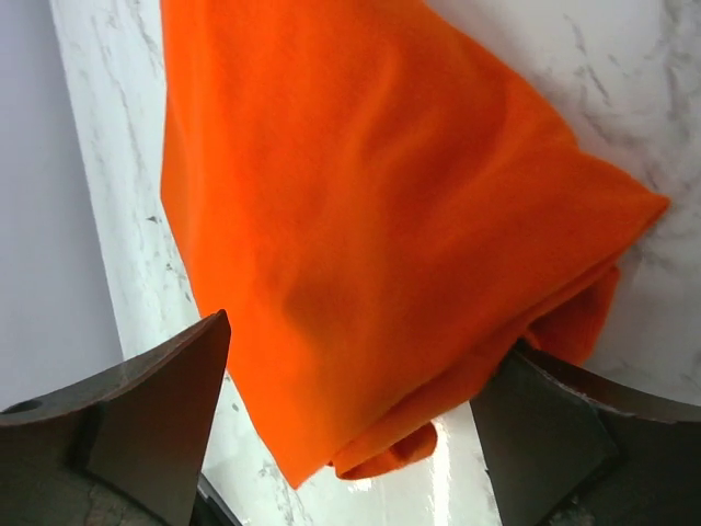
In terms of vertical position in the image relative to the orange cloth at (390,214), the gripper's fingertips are further down.
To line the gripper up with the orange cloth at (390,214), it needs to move 14 millimeters right.
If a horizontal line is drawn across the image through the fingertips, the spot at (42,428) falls below it.
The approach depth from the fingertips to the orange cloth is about 10 millimeters.
